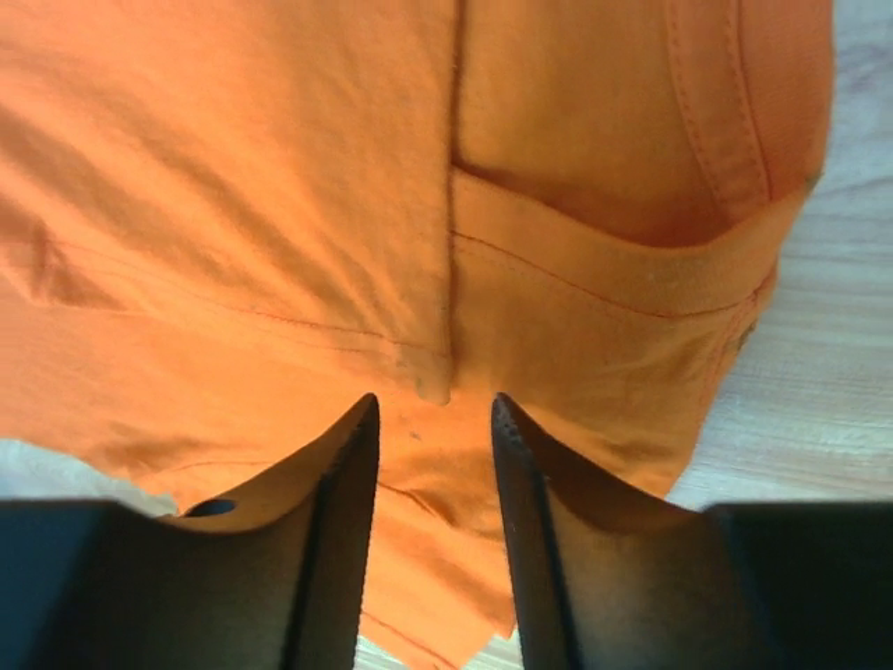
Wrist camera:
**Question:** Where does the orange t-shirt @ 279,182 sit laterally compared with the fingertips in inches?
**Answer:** 1.5 in left

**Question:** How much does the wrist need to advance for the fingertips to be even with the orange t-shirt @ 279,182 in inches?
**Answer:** about 1.3 in

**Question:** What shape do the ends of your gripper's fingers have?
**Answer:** Tapered, narrowing towards the tips

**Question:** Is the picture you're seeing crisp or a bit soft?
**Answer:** A bit soft

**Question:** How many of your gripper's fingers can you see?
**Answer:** You can see two gripper fingers.

